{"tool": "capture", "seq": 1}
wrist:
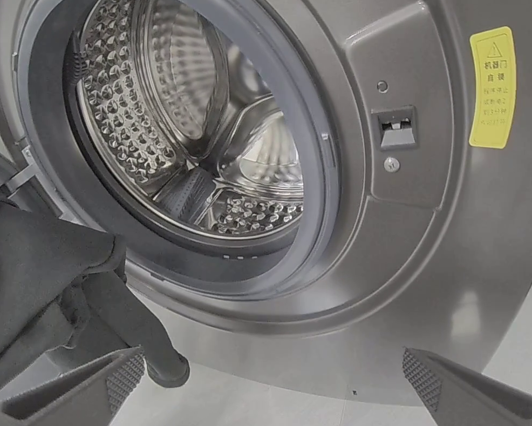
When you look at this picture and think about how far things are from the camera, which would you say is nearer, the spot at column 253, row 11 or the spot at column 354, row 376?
The spot at column 253, row 11.
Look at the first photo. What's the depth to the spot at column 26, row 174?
About 0.281 m.
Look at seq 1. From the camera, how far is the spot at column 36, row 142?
Depth: 0.246 m.
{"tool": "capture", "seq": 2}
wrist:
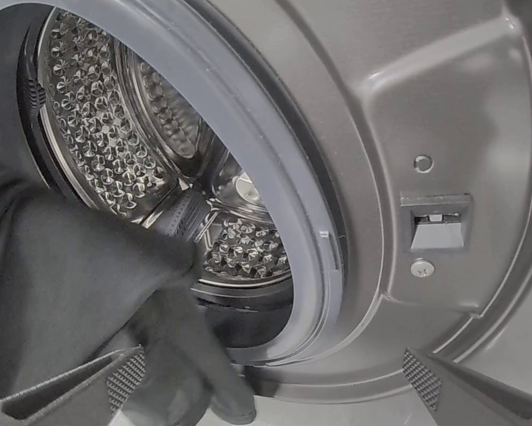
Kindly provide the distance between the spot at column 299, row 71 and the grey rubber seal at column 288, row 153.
0.024 m or so.
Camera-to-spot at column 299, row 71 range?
Somewhere near 0.068 m.
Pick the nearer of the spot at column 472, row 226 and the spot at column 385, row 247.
Looks like the spot at column 472, row 226.
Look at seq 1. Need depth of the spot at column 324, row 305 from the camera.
Roughly 0.250 m from the viewpoint.
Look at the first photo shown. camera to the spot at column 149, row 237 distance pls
That's 0.355 m.
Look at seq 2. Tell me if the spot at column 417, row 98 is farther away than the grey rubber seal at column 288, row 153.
no
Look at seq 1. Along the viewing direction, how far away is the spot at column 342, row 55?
That's 0.119 m.
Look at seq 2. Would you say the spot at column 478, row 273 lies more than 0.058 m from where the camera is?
yes
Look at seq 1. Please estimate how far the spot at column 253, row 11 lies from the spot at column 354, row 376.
Around 0.396 m.
